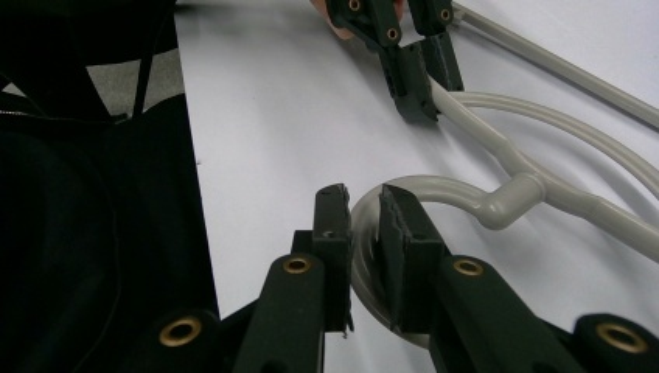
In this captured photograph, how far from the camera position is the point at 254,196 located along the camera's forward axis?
0.19 meters

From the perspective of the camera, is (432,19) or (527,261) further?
(432,19)

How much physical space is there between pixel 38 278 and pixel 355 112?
0.683ft

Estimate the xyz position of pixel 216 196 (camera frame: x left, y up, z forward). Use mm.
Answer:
(63, -6, 191)

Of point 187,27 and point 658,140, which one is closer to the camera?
point 658,140

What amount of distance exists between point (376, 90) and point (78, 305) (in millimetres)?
220

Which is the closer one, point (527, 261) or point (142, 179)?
point (527, 261)

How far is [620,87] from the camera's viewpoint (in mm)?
190

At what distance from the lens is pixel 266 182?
191mm

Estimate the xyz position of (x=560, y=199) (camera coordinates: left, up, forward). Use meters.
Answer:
(-0.071, -0.004, 0.103)

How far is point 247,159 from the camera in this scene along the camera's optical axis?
0.20 m

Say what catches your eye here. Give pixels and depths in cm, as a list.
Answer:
- dark sleeve (76,233): 21.8 cm

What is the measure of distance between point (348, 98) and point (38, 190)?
21.4 centimetres

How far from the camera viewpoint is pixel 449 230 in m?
0.16

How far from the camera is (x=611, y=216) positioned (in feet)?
0.35

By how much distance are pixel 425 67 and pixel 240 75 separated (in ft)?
0.45

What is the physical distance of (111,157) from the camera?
28.7cm

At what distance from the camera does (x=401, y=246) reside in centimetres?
7.0
